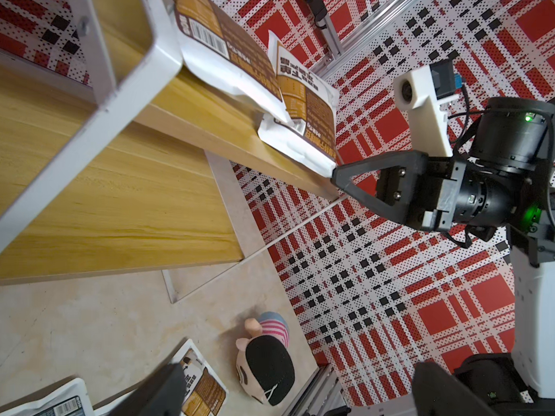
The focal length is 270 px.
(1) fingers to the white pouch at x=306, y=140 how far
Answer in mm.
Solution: 173 mm
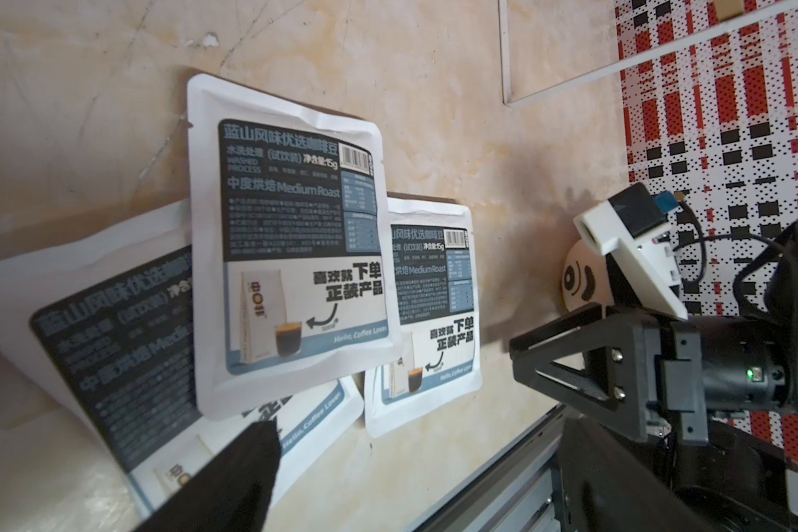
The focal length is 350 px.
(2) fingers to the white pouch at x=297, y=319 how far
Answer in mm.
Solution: 79 mm
